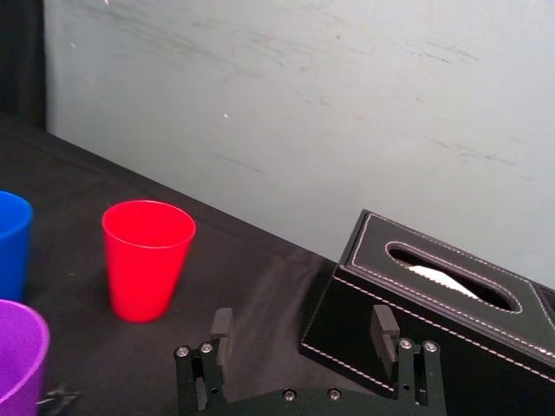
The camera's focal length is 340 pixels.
3D distance between the spot at pixel column 9, row 198 and the spot at pixel column 110, row 333 ... 11.8 centimeters
the spot at pixel column 63, row 376 to the spot at pixel column 370, row 365 dist ... 21.6 centimeters
the spot at pixel column 370, row 365 depth estimate ... 26.6 centimeters
